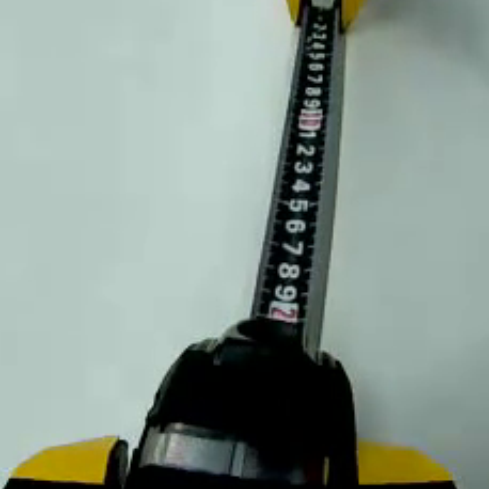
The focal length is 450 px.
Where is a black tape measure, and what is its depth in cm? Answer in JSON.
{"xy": [291, 280], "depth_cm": 18.0}
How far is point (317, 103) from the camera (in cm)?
22.7
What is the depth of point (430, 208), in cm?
20.1
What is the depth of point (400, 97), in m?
0.238
